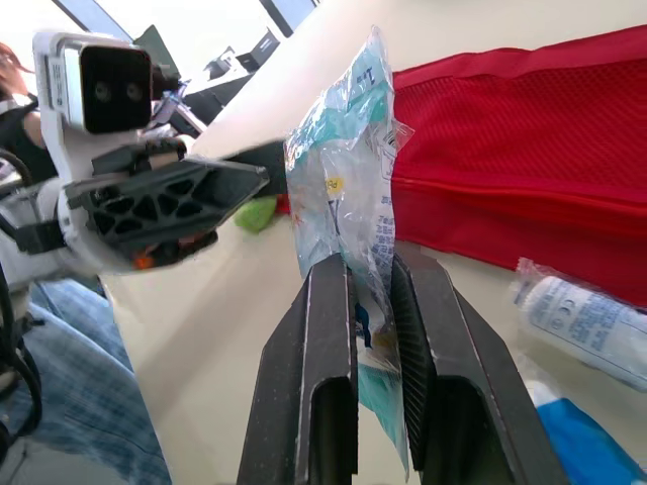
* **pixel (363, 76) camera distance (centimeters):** 9
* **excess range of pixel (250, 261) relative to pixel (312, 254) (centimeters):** 26
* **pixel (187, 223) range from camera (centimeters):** 18
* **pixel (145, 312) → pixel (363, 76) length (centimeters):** 41
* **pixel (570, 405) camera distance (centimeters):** 16
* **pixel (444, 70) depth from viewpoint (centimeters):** 34
